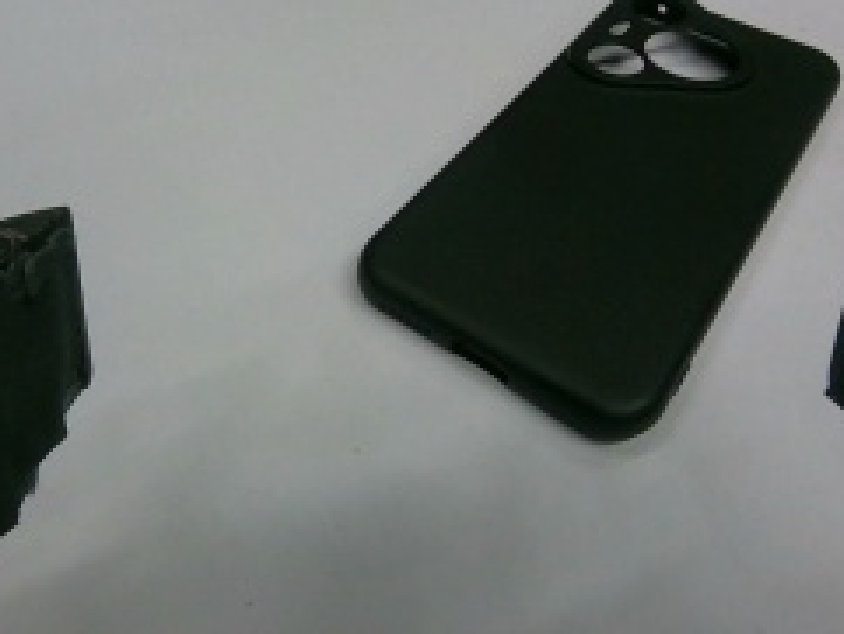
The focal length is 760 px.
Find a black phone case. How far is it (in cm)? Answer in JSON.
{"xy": [555, 260], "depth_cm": 18.3}
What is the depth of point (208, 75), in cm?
25.0
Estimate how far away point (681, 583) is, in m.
0.14
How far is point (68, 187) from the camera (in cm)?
21.4
